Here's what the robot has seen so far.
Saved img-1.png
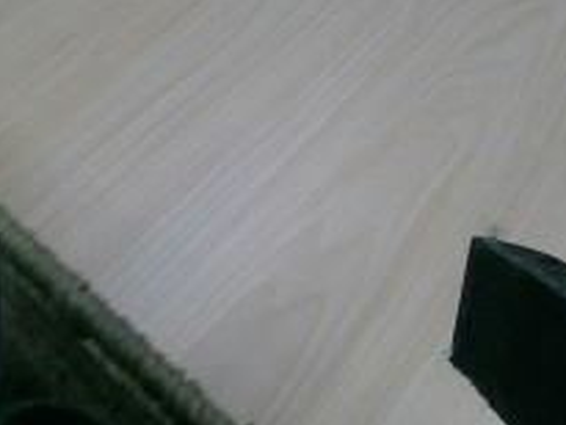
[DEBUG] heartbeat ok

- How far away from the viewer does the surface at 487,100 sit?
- That's 33.9 cm.
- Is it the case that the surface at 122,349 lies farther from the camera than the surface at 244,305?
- no
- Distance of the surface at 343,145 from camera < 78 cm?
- yes
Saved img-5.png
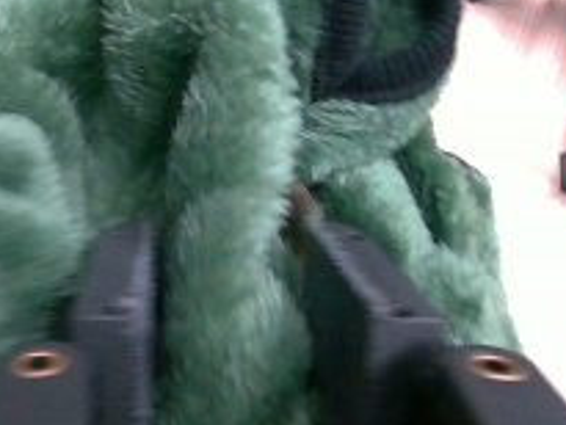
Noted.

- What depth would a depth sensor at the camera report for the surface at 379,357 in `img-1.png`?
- Maybe 25.4 cm.
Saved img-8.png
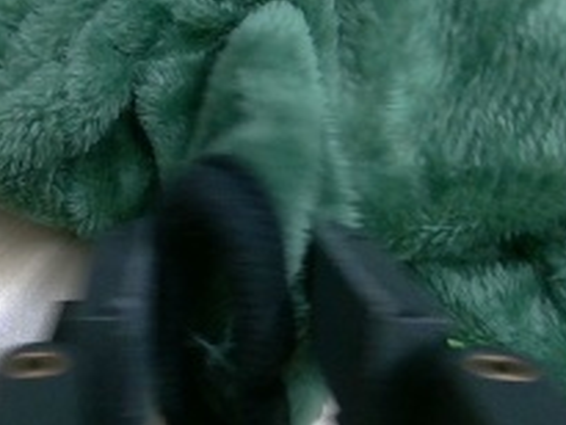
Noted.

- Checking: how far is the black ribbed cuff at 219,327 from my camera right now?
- 9.2 cm.
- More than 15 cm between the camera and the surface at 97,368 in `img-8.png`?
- no
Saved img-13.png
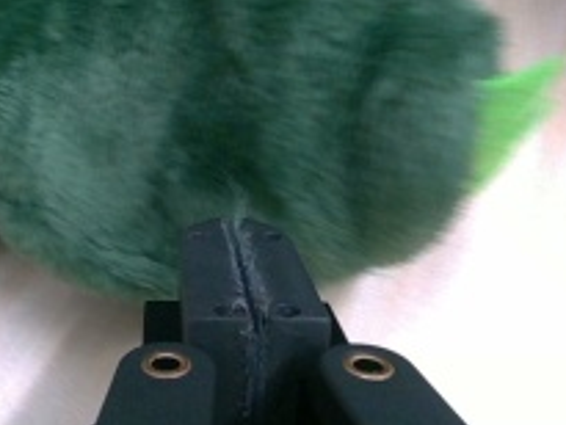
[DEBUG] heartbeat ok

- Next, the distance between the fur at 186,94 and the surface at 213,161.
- I'd say 1.5 cm.
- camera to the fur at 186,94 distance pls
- 11.3 cm or so.
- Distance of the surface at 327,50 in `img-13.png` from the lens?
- The depth is 10.3 cm.
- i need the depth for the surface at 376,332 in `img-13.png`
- Roughly 15.8 cm from the viewpoint.
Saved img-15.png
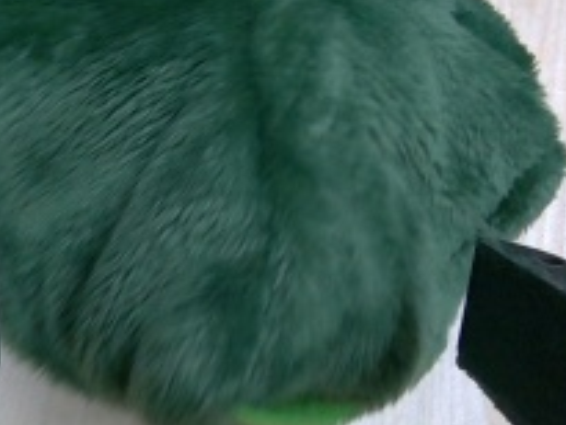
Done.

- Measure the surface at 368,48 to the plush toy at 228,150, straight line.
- That's roughly 3.7 cm.
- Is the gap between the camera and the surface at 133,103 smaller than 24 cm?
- yes
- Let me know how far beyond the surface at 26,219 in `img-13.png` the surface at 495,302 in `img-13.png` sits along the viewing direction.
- The gap is 6.0 cm.
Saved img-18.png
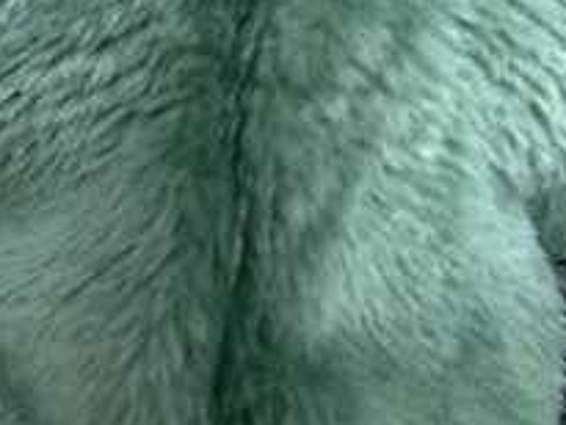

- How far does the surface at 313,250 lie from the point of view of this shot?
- It's about 7.6 cm away.
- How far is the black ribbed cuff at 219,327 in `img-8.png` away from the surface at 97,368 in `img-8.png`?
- About 2.5 cm apart.
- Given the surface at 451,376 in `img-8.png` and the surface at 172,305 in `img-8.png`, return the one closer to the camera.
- Looks like the surface at 451,376 in `img-8.png`.
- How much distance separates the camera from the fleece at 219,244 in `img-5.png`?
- 9.0 cm.
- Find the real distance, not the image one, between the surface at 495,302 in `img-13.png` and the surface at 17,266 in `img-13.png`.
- The distance is about 12.6 cm.
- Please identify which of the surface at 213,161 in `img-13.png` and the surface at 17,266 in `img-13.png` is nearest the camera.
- The surface at 213,161 in `img-13.png` is closer.
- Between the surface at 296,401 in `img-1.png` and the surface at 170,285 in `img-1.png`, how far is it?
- My estimate is 7.2 cm.
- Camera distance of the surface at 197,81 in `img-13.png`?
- Maybe 11.2 cm.
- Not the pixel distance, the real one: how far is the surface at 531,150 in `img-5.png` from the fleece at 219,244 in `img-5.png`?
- It's about 16.1 cm.
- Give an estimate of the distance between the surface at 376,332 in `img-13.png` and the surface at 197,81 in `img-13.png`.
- Roughly 8.2 cm in a straight line.
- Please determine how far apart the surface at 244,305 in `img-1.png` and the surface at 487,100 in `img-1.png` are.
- roughly 17.6 cm
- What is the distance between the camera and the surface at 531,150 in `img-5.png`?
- 22.0 cm from the camera.
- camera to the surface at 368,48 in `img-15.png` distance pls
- I'd estimate 12.7 cm.
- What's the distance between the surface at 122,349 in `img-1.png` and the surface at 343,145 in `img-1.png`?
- The distance is about 20.7 cm.
